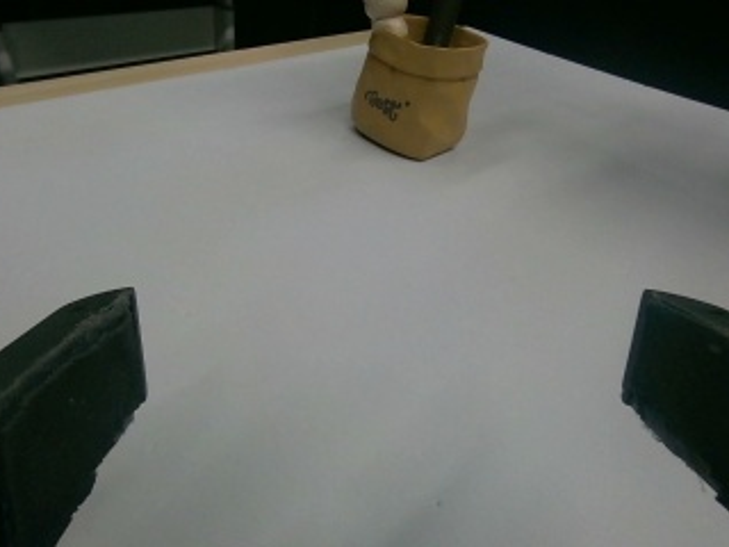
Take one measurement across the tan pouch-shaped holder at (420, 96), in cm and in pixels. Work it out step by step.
Real size: about 7.7 cm
Opposite edges: (360, 72), (468, 101)
Size in the image = sqrt((468 - 360)^2 + (101 - 72)^2) = 112 px
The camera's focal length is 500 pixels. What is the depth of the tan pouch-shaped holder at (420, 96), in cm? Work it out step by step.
Depth = focal length * real size / size in the image = 500 * 7.7 / 112 = 34.4 cm
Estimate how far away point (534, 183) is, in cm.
35.0
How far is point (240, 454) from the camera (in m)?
0.17
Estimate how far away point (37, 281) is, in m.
0.22
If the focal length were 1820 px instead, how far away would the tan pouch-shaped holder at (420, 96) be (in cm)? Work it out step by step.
Depth = focal length * real size / size in the image = 1820 * 7.7 / 112 = 125.1 cm
